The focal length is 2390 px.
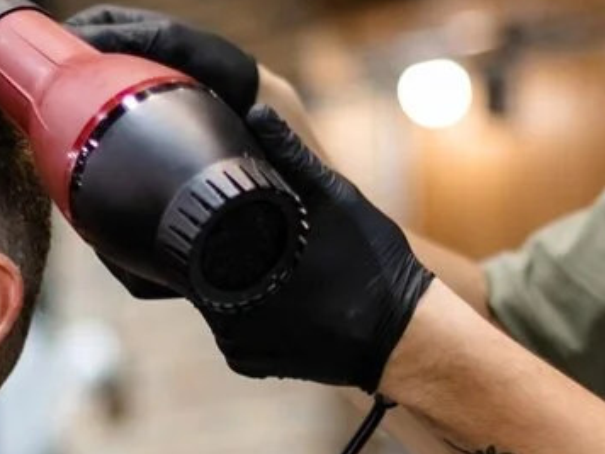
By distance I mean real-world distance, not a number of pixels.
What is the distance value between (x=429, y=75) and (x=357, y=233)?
4.17 meters

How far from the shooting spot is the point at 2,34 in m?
1.67

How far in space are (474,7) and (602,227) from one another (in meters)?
3.52

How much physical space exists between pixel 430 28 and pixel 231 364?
4154mm

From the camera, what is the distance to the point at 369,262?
153 centimetres

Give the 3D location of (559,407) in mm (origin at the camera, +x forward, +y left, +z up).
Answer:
(1598, -171, -120)

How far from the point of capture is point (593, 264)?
6.99 ft

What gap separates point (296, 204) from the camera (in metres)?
1.48

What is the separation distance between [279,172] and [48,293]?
16.0ft

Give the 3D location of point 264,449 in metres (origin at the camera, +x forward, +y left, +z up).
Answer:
(5.86, 0.09, -0.54)

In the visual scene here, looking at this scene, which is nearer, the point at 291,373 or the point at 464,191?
the point at 291,373

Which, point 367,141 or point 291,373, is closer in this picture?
point 291,373

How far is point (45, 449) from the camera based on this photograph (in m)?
6.33

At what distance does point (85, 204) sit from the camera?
4.88ft

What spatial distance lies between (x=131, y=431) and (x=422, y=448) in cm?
405

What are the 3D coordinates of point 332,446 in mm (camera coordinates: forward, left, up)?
(5780, -71, -529)

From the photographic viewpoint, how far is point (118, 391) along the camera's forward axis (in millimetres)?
6169

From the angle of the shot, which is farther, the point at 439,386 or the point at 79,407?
the point at 79,407

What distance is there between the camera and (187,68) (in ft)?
5.39

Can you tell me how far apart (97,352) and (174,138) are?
15.6ft

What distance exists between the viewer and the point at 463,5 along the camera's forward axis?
18.5 ft
